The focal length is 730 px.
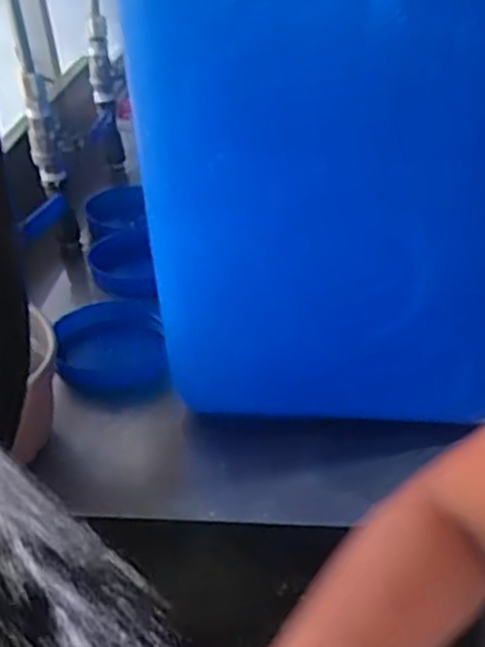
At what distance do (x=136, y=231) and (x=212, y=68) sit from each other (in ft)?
1.729

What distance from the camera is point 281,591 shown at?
0.656m

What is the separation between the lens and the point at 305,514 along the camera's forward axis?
608 millimetres

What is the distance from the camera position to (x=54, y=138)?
37.05 inches

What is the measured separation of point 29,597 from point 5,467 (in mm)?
76

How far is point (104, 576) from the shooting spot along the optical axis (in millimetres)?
271

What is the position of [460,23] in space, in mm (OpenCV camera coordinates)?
(147, -192, 510)

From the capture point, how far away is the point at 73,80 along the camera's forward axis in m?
1.224

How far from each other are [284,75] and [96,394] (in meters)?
0.378

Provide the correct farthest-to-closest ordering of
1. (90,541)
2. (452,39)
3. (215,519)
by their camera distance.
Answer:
(215,519) → (452,39) → (90,541)

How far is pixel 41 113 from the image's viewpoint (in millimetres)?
930

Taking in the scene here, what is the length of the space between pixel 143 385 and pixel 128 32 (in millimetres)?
335

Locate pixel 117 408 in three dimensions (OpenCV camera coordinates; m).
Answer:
(-0.120, 0.089, 0.749)

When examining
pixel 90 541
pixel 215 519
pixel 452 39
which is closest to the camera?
pixel 90 541

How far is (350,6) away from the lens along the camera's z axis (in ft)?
1.658

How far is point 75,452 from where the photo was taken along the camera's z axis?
27.82 inches

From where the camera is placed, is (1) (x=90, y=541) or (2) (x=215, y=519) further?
(2) (x=215, y=519)

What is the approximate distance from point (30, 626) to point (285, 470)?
37.7 centimetres

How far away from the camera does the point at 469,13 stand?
50.8 cm

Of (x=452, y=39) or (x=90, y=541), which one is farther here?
(x=452, y=39)

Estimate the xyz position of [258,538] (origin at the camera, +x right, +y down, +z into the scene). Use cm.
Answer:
(1.4, 18.5, 61.0)

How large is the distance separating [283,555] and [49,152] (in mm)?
557
